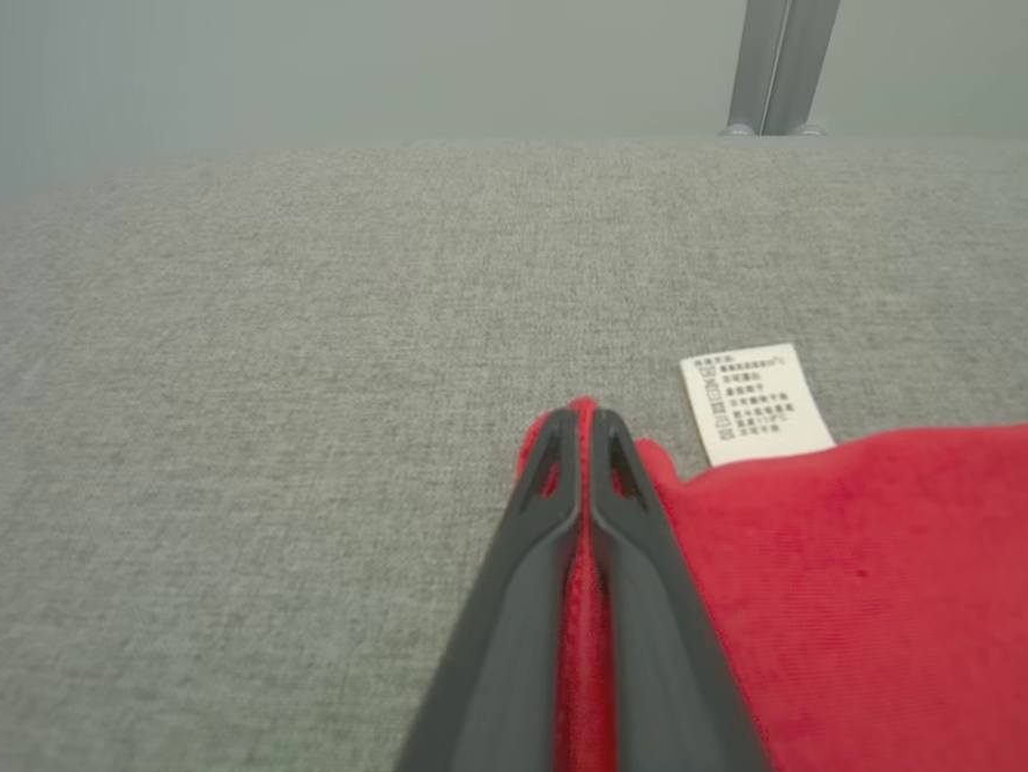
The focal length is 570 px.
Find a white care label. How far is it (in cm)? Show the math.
Pixel: (755, 404)
Endpoints: (692, 413), (811, 395)
Size in pixels = sqrt((811 - 692)^2 + (413 - 395)^2) = 120 px
Real size ≈ 2.6 cm
Distance = focal length * real size / size in pixels = 570 * 2.6 / 120 = 12.3 cm
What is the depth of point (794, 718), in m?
0.08
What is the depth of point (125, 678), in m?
0.09
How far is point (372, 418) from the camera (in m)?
0.12
